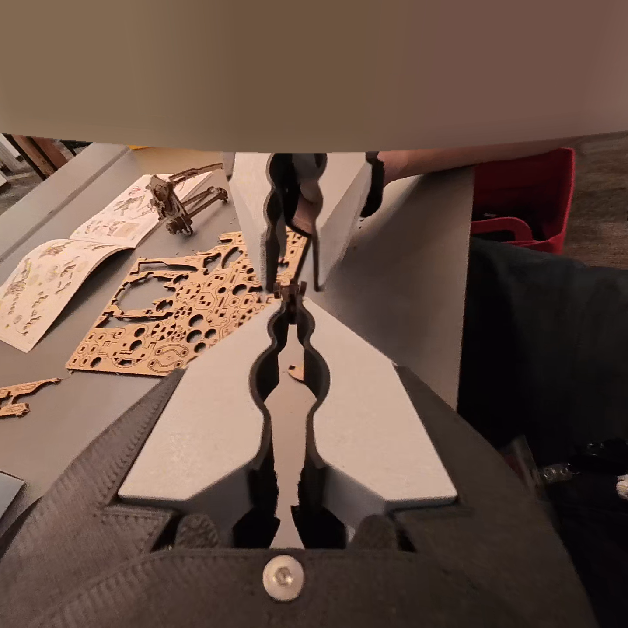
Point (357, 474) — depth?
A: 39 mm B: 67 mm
B
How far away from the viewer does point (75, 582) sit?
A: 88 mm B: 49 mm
B
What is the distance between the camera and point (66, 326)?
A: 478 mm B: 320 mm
B
